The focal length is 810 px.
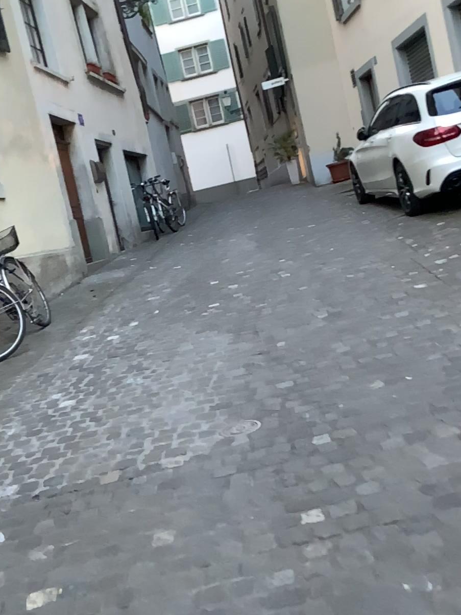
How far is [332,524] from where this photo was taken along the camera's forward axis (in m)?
2.62

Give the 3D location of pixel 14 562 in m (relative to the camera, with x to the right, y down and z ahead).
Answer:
(-0.75, 0.88, 2.84)

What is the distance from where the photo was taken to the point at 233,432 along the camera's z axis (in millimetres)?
3582

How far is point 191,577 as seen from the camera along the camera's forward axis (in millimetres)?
2496

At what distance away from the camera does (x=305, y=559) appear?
2.46m

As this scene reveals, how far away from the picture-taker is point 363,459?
303 centimetres

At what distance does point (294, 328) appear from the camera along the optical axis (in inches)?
197

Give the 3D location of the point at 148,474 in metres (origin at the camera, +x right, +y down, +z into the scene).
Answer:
(-0.33, 0.68, 3.33)

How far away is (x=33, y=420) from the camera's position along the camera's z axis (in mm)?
4313

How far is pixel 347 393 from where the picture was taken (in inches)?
146

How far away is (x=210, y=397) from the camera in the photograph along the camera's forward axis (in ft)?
13.5

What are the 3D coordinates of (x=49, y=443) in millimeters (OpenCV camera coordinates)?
(-872, 656, 3925)
